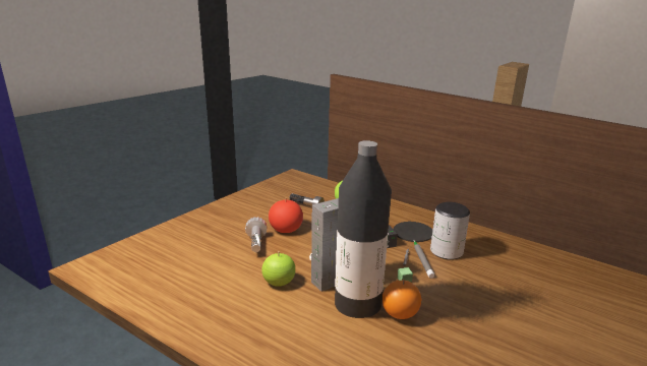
Operator: How far into the scene is the can @ 450,230, counting from the camera?
Robot: 0.992m
Operator: Which object has the greater depth, the bolt @ 255,231 or the bottle @ 362,235?
Robot: The bolt
Operator: Say whether pixel 356,301 sits closer to the lens than the coaster @ 413,231 does. Reply YES or NO.
Robot: YES
Operator: From this vantage point, how far off is pixel 440,216?
Robot: 0.995m
Operator: I want the one farther from the camera, pixel 308,222 or pixel 537,308.
Robot: Pixel 308,222
Operator: dist pixel 211,33 to the bolt @ 255,231?
Robot: 1.916m
